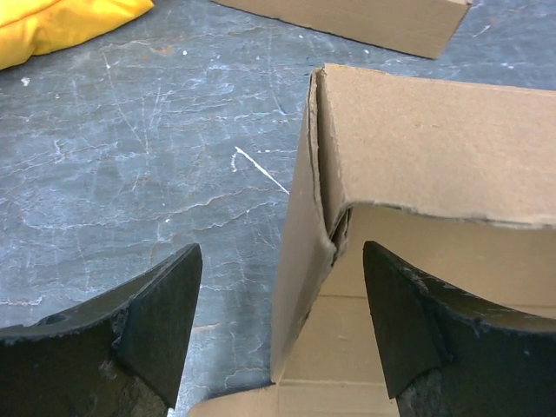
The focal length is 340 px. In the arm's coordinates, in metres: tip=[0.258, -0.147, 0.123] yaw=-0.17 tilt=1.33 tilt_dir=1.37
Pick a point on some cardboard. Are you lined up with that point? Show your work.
Cardboard: pixel (435, 169)
Going straight down, the gripper lands at: (258, 300)
Error right in the image ≈ 0.038 m
Error up in the image ≈ 0.003 m
Image right, in the arm's axes = (cos(yaw), sin(yaw)) = (cos(-0.17), sin(-0.17)) = (0.986, -0.169)
Image up, in the arm's axes = (-sin(yaw), cos(yaw)) = (0.169, 0.986)
Move = error right · image right + error up · image up = 0.038 · (0.986, -0.169) + 0.003 · (0.169, 0.986) = (0.038, -0.003) m
Target = tip + move = (0.258, -0.147) + (0.038, -0.003) = (0.296, -0.150) m
Length of the move = √(0.038² + (-0.003)²) = 0.038 m
Lined up (within 0.02 m)? 0.038 ≥ 0.02, so no
